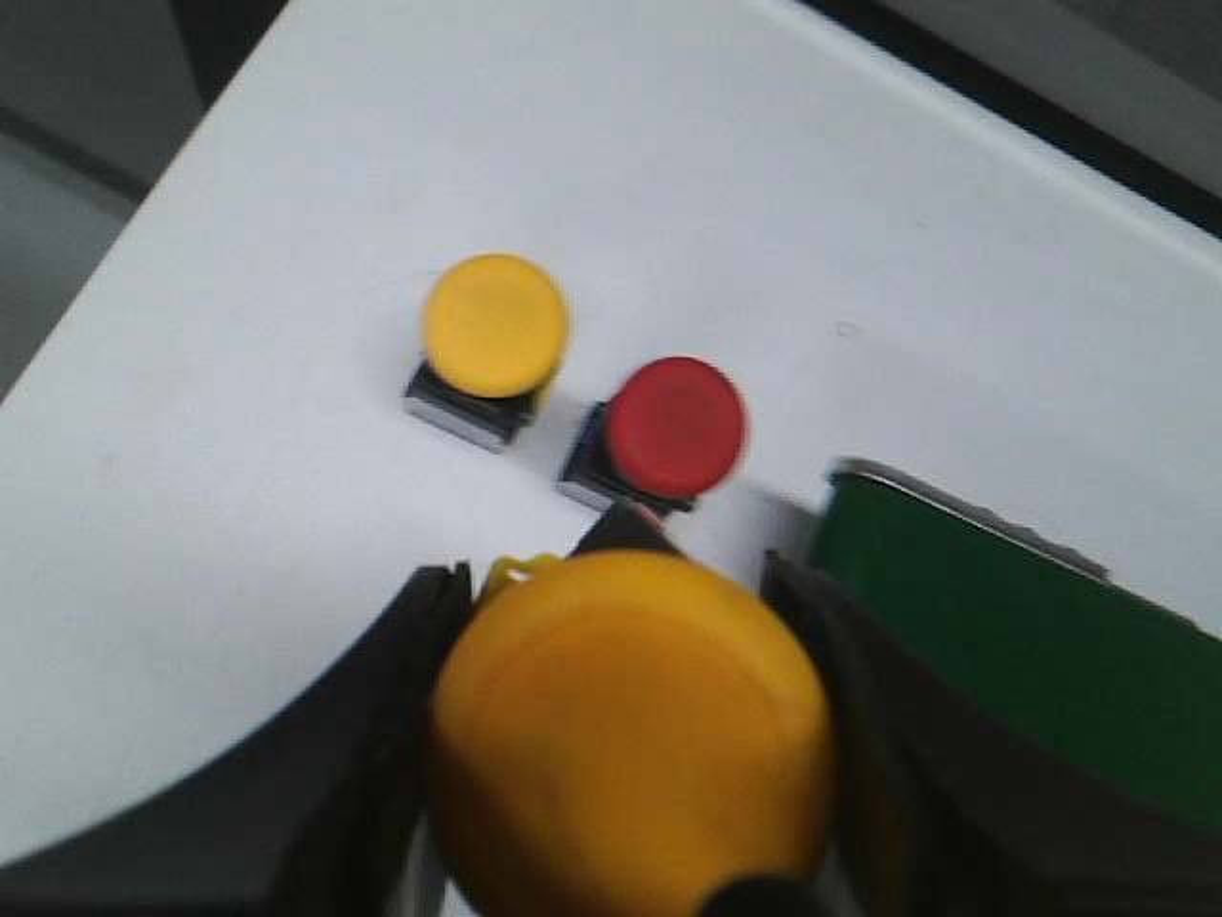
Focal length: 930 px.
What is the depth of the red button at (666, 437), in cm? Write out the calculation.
True size ≈ 3.8 cm
Edges: (626, 478), (725, 379)
Size in pixels = √((725 − 626)² + (478 − 379)²) = 140 px
Depth = focal length × true size ÷ size in pixels = 930 × 3.8 ÷ 140 = 25.2 cm
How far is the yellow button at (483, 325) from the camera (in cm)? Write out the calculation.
True size ≈ 3.6 cm
Edges: (424, 325), (568, 325)
Size in pixels = 568 − 424 = 144 px
Depth = focal length × true size ÷ size in pixels = 930 × 3.6 ÷ 144 = 23.2 cm
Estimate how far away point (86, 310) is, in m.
0.287
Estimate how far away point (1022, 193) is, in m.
0.375
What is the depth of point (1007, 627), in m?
0.254
